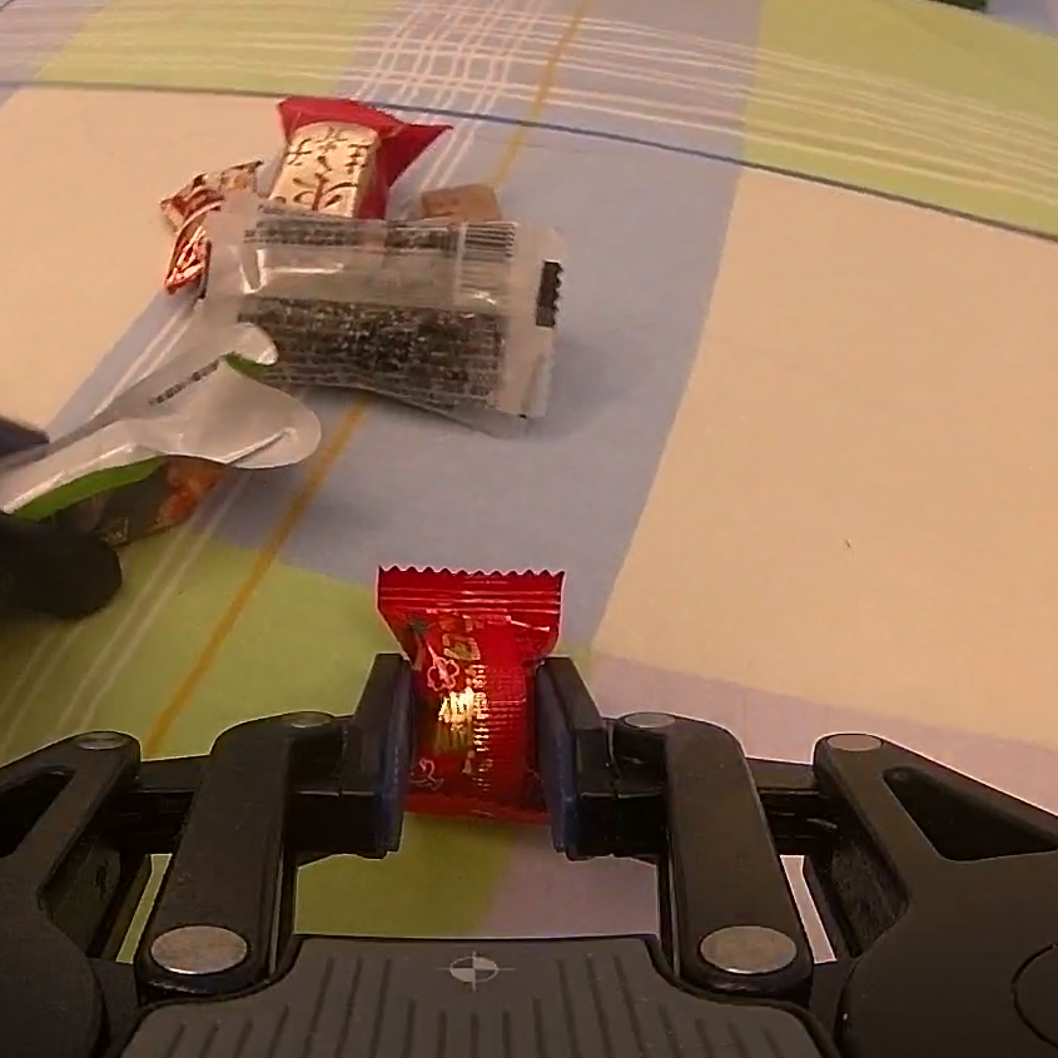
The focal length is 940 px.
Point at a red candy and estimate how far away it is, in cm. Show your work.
Pixel: (471, 631)
Edges: (464, 815), (470, 572)
Span in the image = √((470 - 464)² + (815 - 572)²) = 243 px
True span ≈ 3.9 cm
Distance = focal length × true span / span in the image = 940 × 3.9 / 243 = 15.1 cm
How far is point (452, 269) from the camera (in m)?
0.210
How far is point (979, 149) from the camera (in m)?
0.285
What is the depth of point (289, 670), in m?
0.181
